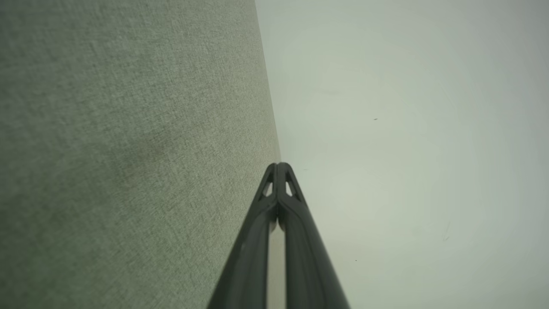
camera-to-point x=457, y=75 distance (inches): 14.8
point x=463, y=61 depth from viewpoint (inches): 14.5
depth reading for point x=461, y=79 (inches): 14.9
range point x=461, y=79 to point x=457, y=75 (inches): 0.5
